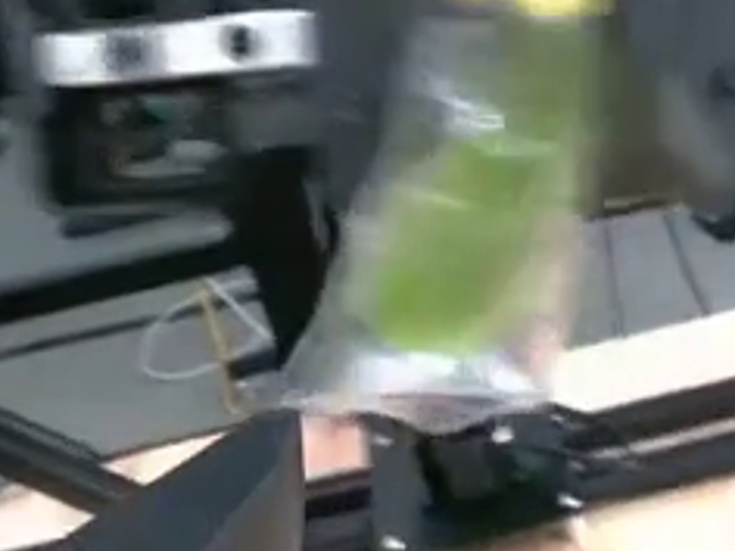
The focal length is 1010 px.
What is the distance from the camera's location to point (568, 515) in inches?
23.34

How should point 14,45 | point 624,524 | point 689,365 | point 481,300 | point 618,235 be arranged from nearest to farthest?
1. point 481,300
2. point 14,45
3. point 624,524
4. point 689,365
5. point 618,235

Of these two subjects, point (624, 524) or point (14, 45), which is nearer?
point (14, 45)

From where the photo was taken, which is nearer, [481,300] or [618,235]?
[481,300]

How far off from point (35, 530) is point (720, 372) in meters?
0.488

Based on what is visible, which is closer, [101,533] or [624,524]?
[101,533]

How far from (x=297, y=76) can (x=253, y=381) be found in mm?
2412

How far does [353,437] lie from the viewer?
0.729 m

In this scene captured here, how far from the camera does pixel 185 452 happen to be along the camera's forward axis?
0.767 m

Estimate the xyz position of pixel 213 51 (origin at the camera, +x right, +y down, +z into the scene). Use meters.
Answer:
(-0.026, -0.038, 0.175)

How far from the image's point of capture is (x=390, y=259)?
99mm

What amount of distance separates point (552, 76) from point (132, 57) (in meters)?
0.106

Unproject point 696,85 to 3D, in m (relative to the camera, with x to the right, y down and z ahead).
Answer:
(0.050, -0.029, 0.150)

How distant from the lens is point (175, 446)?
78.4cm

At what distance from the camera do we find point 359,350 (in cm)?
10.2

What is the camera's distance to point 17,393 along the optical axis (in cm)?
281.4

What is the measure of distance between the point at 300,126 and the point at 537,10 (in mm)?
96

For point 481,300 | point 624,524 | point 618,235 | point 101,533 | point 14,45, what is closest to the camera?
point 101,533

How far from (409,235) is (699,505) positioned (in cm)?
53.8

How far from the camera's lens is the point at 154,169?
18.9 cm

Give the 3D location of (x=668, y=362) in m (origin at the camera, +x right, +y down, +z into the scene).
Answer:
(0.219, 0.063, 0.717)

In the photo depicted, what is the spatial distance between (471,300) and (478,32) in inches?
1.02

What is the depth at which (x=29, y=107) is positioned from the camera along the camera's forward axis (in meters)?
0.183
